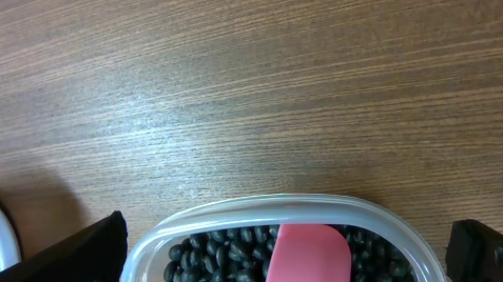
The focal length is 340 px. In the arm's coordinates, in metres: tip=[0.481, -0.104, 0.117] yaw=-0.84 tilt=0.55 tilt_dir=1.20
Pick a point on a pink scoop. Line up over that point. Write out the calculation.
Pink scoop: pixel (309, 269)
Spot straight below the gripper: (329, 194)
Offset right in the image ≈ -0.008 m
Offset up in the image ≈ -0.031 m
Image right, in the arm's axes = (cos(yaw), sin(yaw)) = (cos(-0.84), sin(-0.84)) = (0.667, -0.745)
Image up, in the arm's axes = (-sin(yaw), cos(yaw)) = (0.745, 0.667)
Move = offset right × image right + offset up × image up = -0.008 × (0.667, -0.745) + (-0.031) × (0.745, 0.667) = (-0.028, -0.015) m
New position = tip + move = (0.481, -0.104) + (-0.028, -0.015) = (0.453, -0.119) m
Length of the move = √((-0.028)² + (-0.015)²) = 0.032 m
Lined up already (within 0.02 m)? 0.032 ≥ 0.02, so no
